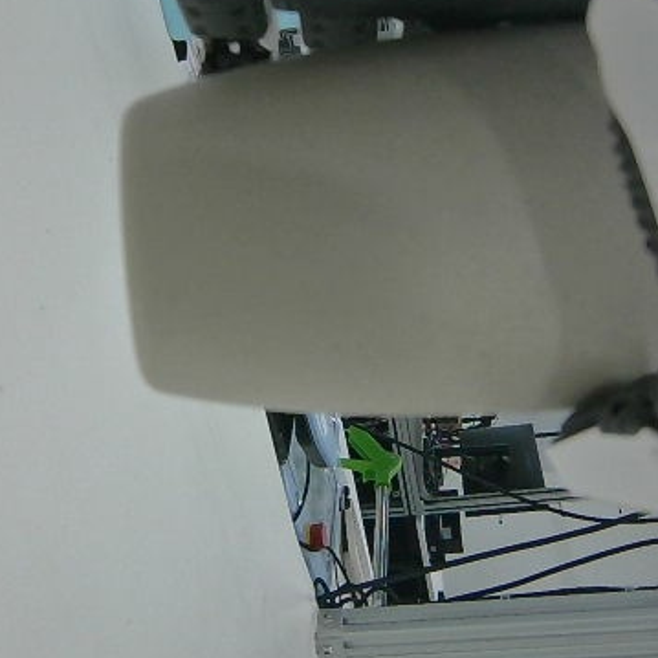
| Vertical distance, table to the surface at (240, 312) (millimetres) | 147 |
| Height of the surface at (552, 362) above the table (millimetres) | 193 |
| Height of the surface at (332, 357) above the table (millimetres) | 159 |
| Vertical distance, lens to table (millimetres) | 183 |
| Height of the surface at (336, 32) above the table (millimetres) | 167 |
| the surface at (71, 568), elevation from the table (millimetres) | 0 |
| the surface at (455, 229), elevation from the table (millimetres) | 182 |
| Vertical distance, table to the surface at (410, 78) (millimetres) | 178 |
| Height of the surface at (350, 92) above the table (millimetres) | 169 |
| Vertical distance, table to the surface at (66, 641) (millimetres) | 0 |
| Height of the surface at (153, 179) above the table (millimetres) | 136 |
